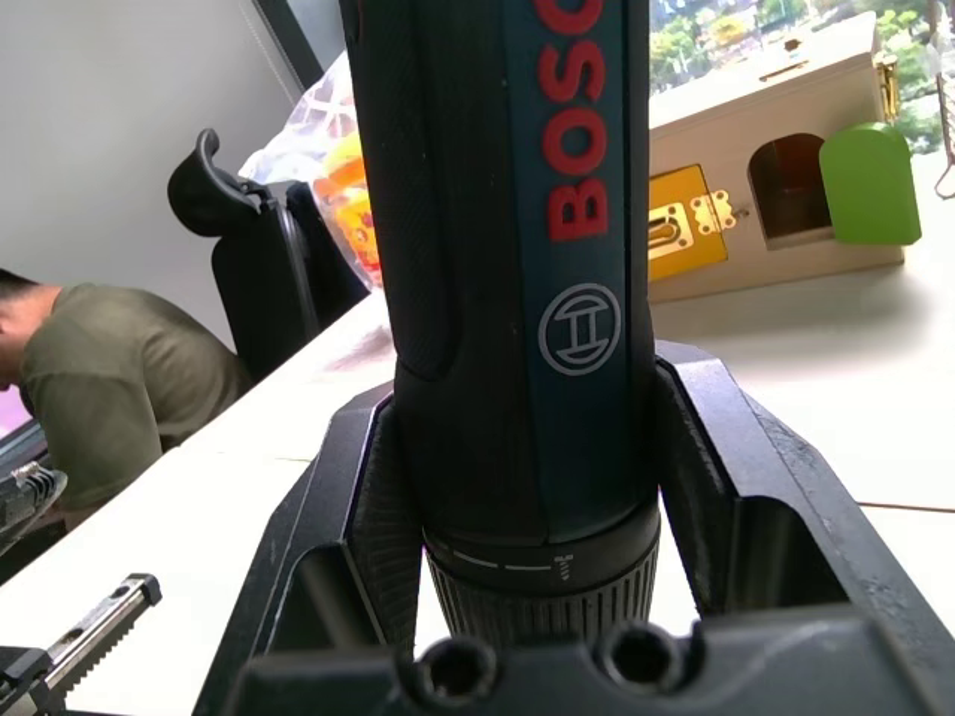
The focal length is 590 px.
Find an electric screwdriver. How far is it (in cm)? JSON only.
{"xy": [502, 105], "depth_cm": 5.7}
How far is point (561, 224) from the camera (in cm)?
6.2
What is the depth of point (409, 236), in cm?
6.5
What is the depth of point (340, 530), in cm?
6.2
